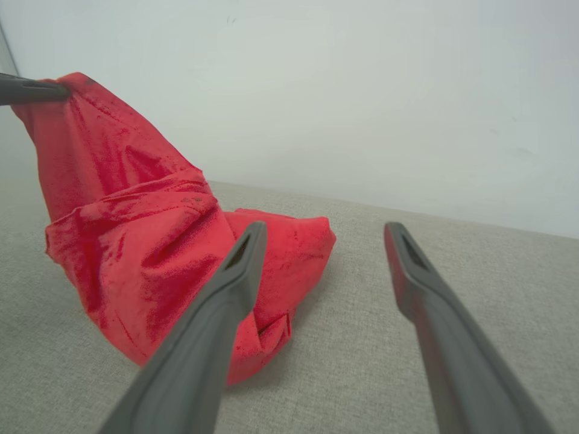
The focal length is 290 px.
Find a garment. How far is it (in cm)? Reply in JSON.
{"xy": [136, 242], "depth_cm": 17.8}
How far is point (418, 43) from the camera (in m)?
0.474
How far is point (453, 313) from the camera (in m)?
0.069
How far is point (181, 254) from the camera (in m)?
0.184
